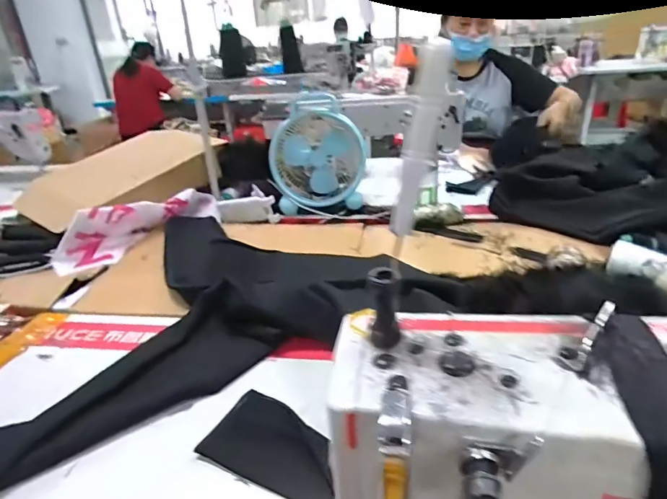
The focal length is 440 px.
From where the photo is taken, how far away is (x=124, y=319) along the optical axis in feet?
2.498

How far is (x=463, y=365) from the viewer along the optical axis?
0.217 metres

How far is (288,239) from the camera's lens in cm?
87.1

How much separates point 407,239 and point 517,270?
0.220m

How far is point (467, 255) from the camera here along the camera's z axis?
788mm

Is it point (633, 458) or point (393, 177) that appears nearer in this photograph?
point (633, 458)

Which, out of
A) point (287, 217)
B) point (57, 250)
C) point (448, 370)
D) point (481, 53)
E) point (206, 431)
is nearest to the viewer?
point (448, 370)

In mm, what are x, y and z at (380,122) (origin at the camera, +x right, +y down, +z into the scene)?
(121, -325, 1128)

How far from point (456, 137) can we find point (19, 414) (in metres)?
1.039

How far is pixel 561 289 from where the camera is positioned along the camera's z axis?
1.811 feet

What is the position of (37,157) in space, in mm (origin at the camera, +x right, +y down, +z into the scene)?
(-947, -295, 1407)

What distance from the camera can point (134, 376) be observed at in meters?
0.536

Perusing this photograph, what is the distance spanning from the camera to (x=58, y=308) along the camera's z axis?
762 mm

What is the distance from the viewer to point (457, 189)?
1.097 m

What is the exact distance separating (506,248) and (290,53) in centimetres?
56.1

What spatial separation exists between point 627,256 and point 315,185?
2.136 feet

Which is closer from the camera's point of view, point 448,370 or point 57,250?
point 448,370

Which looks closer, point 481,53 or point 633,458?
point 633,458

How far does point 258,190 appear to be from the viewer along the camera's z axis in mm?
1008

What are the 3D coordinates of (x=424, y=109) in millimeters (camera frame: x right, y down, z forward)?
(230, -351, 1105)

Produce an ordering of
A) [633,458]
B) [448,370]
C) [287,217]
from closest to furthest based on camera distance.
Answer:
1. [633,458]
2. [448,370]
3. [287,217]

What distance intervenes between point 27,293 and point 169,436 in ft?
1.645

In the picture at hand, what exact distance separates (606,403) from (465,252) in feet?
2.044
